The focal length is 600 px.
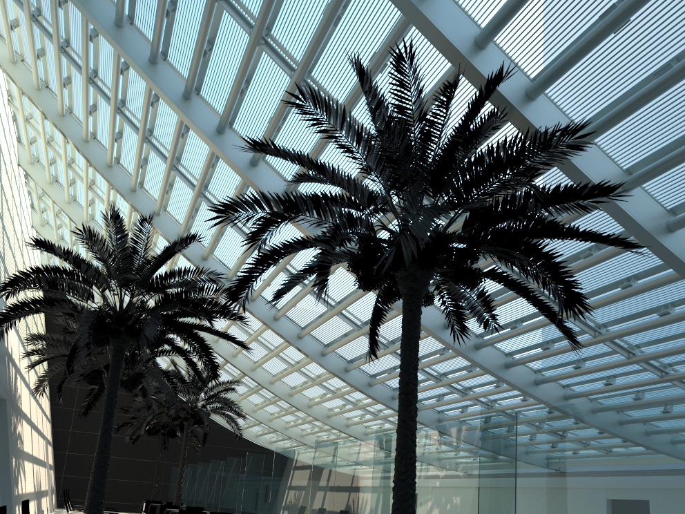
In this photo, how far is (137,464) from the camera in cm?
3289

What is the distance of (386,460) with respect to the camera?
30.0 feet

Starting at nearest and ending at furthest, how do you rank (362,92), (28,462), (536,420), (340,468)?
(536,420), (362,92), (340,468), (28,462)

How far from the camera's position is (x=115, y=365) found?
11.3m

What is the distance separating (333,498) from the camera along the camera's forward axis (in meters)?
11.4

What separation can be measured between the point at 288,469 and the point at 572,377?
7110 millimetres

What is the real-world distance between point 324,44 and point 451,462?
23.2 feet

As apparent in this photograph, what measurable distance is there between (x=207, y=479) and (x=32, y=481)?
7.26m

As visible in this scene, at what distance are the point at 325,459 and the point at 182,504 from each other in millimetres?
18048

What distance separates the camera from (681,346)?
1125cm

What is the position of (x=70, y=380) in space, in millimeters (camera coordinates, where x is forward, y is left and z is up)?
(33209, 15342, -6860)

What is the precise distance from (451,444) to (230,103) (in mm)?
8165

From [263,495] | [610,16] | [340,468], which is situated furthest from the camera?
[263,495]

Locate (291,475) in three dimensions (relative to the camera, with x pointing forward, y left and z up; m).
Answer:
(14.05, 1.25, -5.29)

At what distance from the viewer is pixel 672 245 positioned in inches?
354

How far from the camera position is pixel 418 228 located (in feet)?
19.5

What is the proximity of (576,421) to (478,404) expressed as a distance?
472 inches

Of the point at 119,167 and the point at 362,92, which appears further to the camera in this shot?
the point at 119,167

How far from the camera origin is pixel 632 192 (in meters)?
8.98

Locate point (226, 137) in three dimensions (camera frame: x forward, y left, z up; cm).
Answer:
(1370, 251, 251)

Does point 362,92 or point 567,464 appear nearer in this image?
point 567,464

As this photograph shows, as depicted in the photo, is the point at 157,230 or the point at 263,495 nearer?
the point at 263,495

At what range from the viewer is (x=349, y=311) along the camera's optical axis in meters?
17.0
